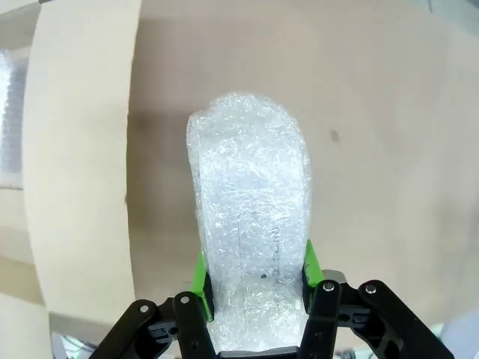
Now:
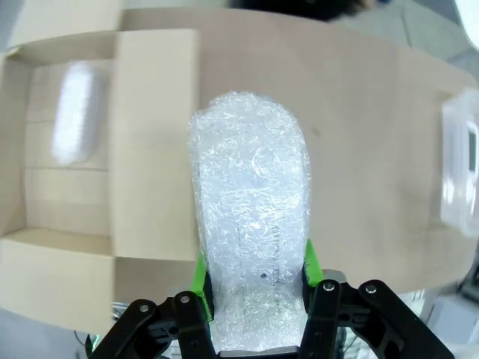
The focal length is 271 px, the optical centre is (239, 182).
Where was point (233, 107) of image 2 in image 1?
moved
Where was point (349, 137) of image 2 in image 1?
[379, 141]
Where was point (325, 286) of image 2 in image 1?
on the gripper
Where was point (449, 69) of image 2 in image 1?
out of view
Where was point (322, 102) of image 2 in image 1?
[342, 88]
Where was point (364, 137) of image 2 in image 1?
[400, 140]
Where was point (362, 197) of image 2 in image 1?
[391, 224]
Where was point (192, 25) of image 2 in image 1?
out of view
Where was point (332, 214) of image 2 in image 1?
[349, 249]
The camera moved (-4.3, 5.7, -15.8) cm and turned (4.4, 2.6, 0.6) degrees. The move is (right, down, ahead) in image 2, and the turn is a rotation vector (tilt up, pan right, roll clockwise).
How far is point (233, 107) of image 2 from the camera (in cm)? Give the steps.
Same point in image 1: it moved, so can't triangulate
Depth: about 11.6 cm
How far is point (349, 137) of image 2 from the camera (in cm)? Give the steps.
Same point in image 1: (379, 141)
Lens distortion: too large to triangulate
Depth: about 50.3 cm
